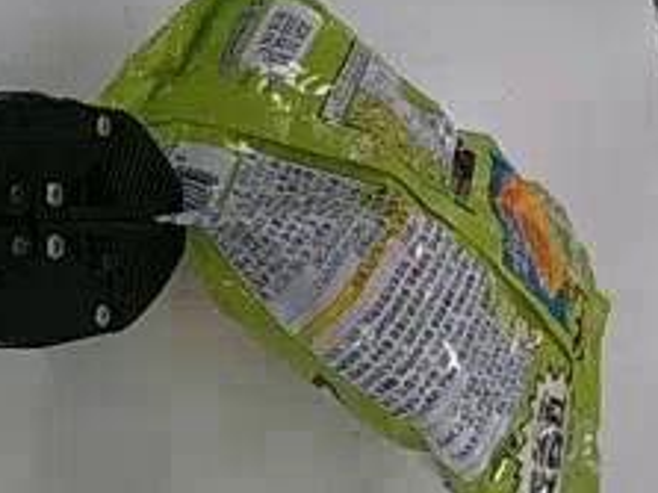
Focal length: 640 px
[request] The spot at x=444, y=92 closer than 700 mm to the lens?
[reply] Yes.
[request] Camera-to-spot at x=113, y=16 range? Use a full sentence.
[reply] The distance from the camera to the spot at x=113, y=16 is 281 mm.
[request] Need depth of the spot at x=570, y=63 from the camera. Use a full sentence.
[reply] The spot at x=570, y=63 appears at a camera distance of 450 mm.
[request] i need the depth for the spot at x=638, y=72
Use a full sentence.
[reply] The camera is separated from the spot at x=638, y=72 by 498 mm.
